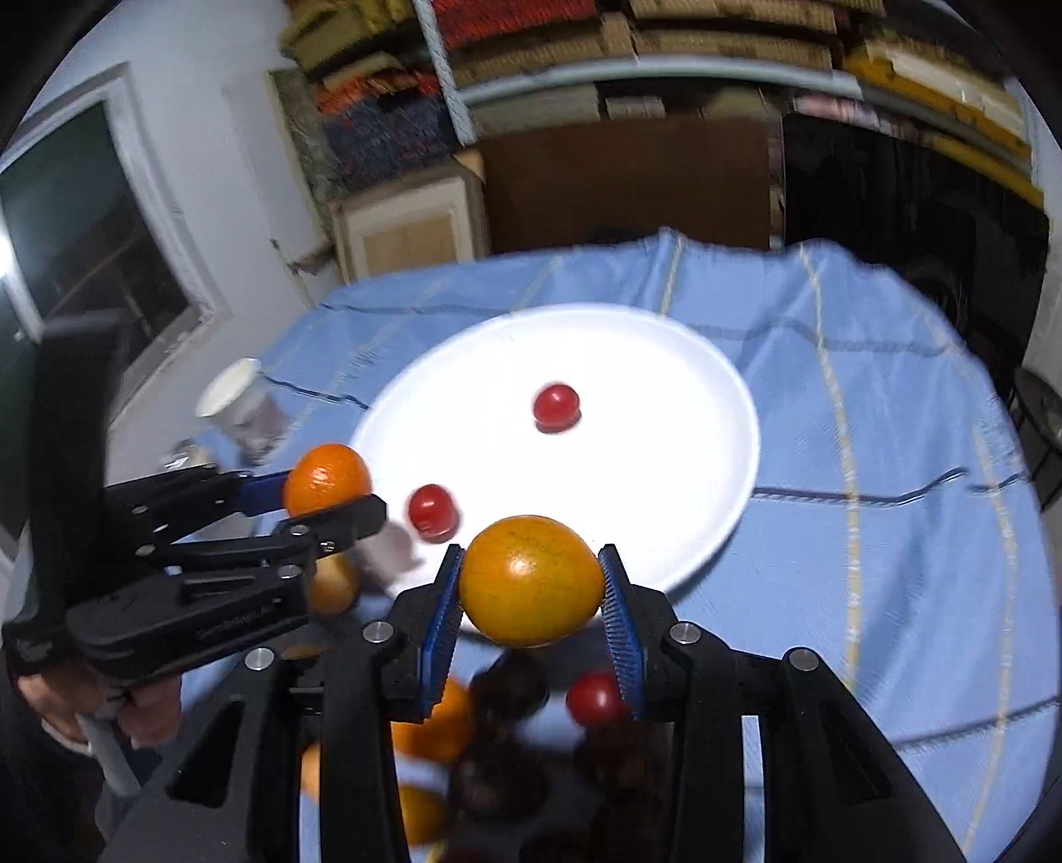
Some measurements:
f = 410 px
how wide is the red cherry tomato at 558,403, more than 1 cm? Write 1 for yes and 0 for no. 1
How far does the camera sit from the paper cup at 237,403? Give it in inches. Somewhere near 11.1 in.
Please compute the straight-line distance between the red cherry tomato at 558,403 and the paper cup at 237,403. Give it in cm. Estimated: 27.1 cm.
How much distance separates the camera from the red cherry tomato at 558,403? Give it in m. I'd say 0.256 m.
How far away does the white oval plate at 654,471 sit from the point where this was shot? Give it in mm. Depth: 234 mm.
